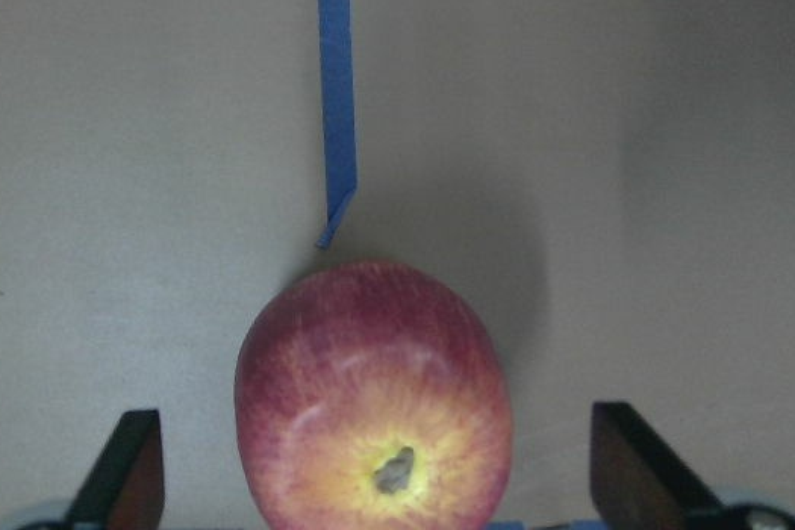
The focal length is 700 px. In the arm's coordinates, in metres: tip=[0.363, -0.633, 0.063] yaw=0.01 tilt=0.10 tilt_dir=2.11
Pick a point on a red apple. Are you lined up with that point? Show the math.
Red apple: at (374, 415)
Spot straight below the gripper: (371, 408)
Error right in the picture ≈ 0.001 m
Error up in the picture ≈ -0.002 m
Picture right, in the arm's axes = (cos(yaw), sin(yaw)) = (cos(0.01), sin(0.01)) = (1.000, 0.010)
Picture up, in the arm's axes = (-sin(yaw), cos(yaw)) = (-0.010, 1.000)
Move = error right · picture right + error up · picture up = 0.001 · (1.000, 0.010) + (-0.002) · (-0.010, 1.000) = (0.001, -0.002) m
Goal = tip + move = (0.363, -0.633) + (0.001, -0.002) = (0.364, -0.635) m
Length of the move = √(0.001² + (-0.002)²) = 0.002 m
Lined up (within 0.02 m)? 0.002 < 0.02, so yes
